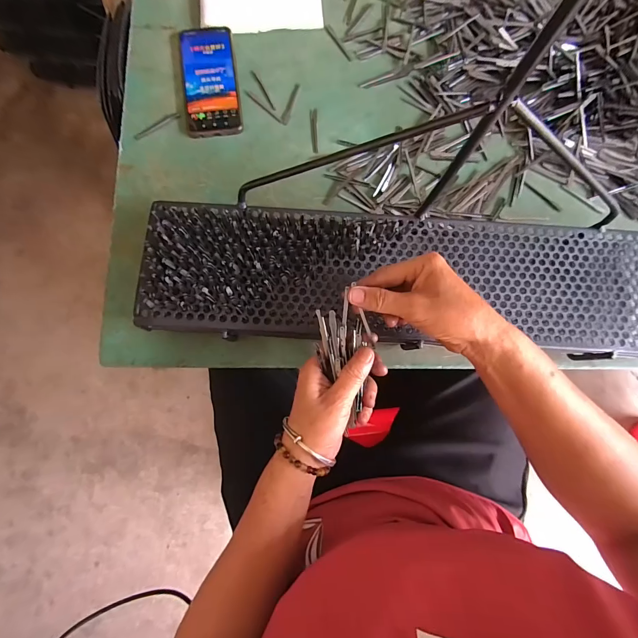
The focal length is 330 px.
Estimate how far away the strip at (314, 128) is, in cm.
46.0
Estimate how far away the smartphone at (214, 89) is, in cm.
45.9
